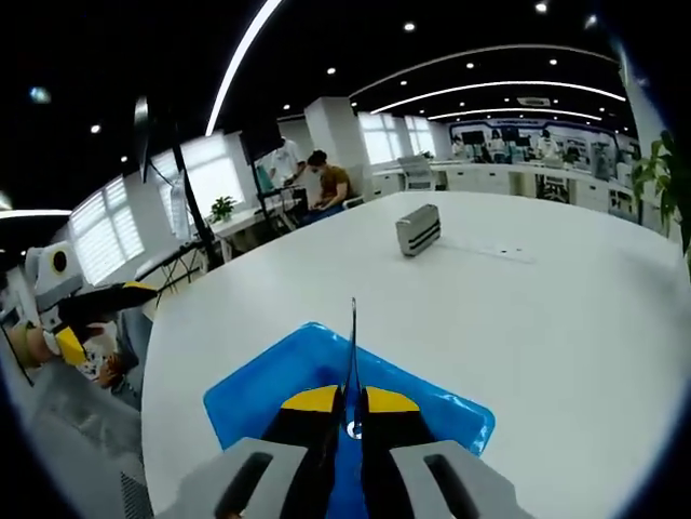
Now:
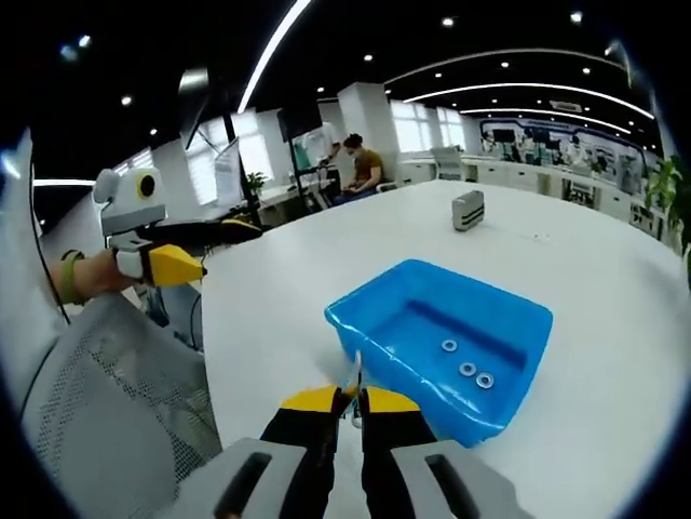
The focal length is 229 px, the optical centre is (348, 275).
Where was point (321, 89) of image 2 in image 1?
[287, 106]
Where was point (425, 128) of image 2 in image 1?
[394, 137]
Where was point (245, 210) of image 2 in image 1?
[198, 245]
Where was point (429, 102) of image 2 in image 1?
[396, 111]
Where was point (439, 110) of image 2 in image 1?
[407, 119]
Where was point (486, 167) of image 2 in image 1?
[455, 171]
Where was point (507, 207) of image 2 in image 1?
[471, 217]
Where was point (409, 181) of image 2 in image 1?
[379, 193]
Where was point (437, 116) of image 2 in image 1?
[406, 124]
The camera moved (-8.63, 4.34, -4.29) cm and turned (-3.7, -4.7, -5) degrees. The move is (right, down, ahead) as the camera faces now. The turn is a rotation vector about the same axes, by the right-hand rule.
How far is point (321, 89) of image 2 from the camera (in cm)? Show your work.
Match in image 1: (287, 106)
Lens distortion: too large to triangulate
Depth by eye: about 318.7 cm
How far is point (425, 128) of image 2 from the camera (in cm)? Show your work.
Match in image 1: (394, 137)
Lens distortion: too large to triangulate
Depth by eye: about 457.2 cm
